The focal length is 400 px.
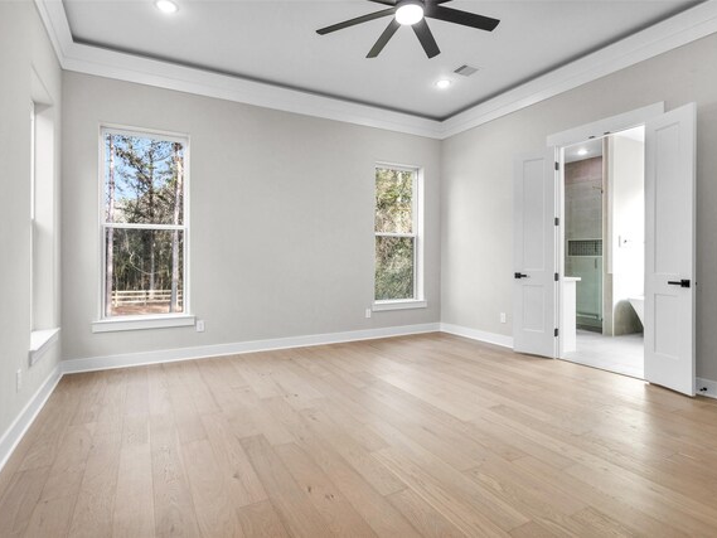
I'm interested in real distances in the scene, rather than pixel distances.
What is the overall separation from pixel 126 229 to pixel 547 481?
407 centimetres

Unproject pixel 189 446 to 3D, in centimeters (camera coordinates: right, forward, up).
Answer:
(-97, 228, -102)

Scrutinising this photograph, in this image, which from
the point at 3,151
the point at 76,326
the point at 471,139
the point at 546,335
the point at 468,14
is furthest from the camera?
the point at 471,139

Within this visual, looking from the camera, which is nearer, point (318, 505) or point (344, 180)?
point (318, 505)

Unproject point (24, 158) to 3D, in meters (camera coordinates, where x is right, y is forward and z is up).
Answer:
(-2.15, 2.53, 0.71)

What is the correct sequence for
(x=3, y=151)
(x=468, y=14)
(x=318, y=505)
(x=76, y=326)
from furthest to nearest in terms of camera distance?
(x=76, y=326), (x=468, y=14), (x=3, y=151), (x=318, y=505)

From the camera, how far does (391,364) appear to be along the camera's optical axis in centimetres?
407

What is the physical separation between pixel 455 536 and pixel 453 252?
4.47m

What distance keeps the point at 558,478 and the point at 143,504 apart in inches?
76.0

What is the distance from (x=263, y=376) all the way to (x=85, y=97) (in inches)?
122

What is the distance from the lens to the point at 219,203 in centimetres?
430

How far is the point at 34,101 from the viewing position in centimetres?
329

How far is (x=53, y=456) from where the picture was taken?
215 centimetres

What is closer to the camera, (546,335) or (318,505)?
(318,505)

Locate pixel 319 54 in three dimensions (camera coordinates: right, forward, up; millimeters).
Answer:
(-387, 3934, 2106)

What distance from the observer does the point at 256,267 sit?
4.52m

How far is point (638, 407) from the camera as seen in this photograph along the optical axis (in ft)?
9.59

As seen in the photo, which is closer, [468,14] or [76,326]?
[468,14]

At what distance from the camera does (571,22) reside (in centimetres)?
342

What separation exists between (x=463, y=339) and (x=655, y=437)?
292 cm

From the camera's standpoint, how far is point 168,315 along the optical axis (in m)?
4.10

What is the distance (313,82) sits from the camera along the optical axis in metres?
4.54

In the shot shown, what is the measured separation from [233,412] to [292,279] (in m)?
2.16
